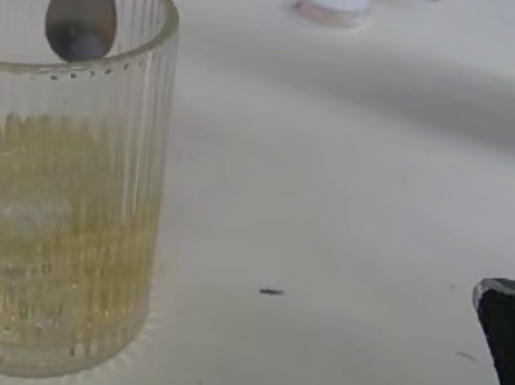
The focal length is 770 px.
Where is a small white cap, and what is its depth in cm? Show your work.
Position in the image: (329, 4)
Edges: (298, 4), (369, 4)
Size in the image = 369 - 298 = 71 px
Actual size: about 4.0 cm
Distance = focal length * actual size / size in the image = 770 * 4.0 / 71 = 43.4 cm
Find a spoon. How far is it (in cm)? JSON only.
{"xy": [82, 14], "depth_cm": 20.4}
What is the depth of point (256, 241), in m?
0.270
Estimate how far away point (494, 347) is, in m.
0.103
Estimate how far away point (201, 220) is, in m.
0.277
